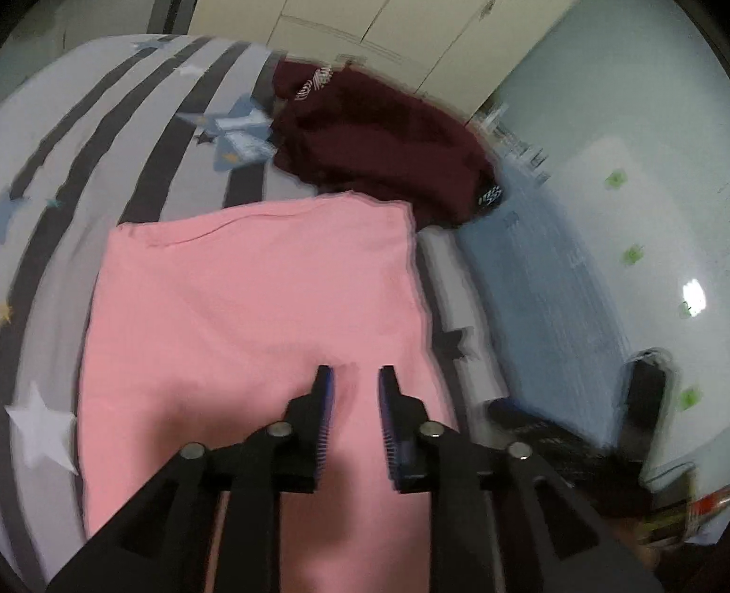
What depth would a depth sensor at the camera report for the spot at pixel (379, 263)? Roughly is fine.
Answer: 0.29 m
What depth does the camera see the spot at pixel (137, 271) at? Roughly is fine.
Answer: 0.17 m
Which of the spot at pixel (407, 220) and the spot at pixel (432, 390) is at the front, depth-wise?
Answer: the spot at pixel (432, 390)
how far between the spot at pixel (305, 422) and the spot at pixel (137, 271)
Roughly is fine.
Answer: 0.19 m
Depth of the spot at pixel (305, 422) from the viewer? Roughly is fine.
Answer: 0.09 m
